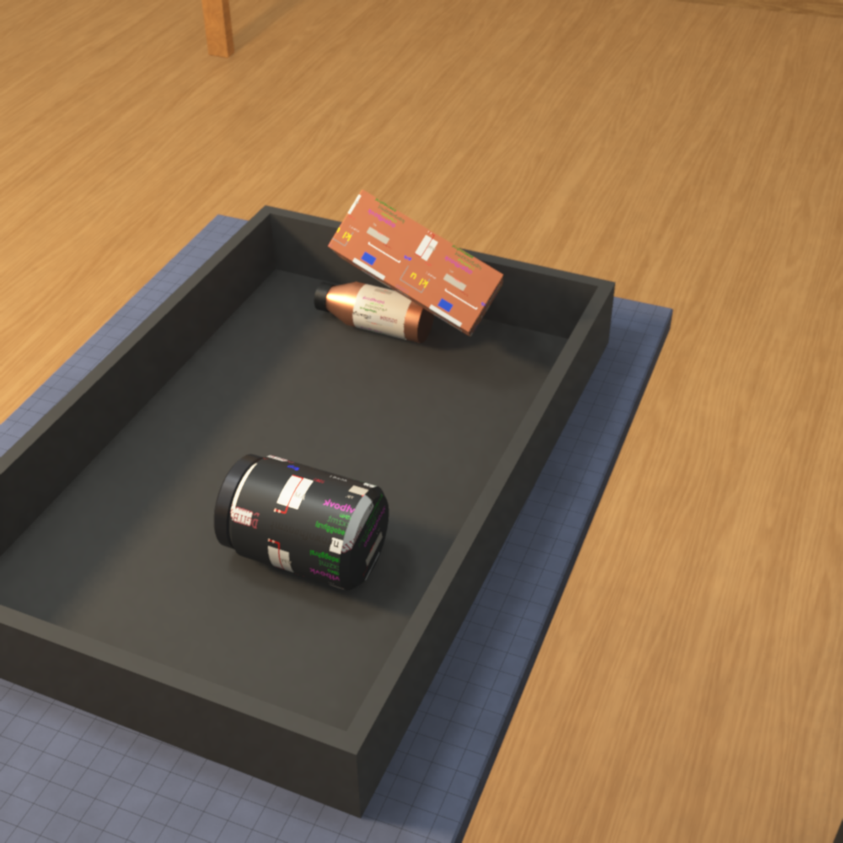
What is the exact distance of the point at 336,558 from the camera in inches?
36.21

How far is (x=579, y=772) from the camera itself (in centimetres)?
188.8

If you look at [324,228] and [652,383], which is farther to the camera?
[652,383]

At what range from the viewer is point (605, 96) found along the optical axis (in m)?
3.786

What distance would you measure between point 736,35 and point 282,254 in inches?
130.15

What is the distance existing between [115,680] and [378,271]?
0.459 meters

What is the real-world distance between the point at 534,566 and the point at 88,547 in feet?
1.242

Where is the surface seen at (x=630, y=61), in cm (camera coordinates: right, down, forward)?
(70.2, -121.3, 399.5)

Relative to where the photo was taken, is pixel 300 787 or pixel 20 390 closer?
pixel 300 787

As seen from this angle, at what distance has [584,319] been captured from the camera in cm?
114.1

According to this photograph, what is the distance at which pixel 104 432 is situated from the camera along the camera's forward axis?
3.626ft

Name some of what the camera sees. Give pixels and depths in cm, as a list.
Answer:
- bottle (375, 310): 121.7 cm

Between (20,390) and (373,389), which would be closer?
(373,389)

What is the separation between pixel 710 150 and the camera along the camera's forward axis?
11.486ft

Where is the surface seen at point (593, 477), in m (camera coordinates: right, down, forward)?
(0.156, 0.051, 1.080)

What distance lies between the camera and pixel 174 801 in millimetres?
828

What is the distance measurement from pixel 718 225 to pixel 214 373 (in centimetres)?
226.6

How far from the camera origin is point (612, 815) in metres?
1.830
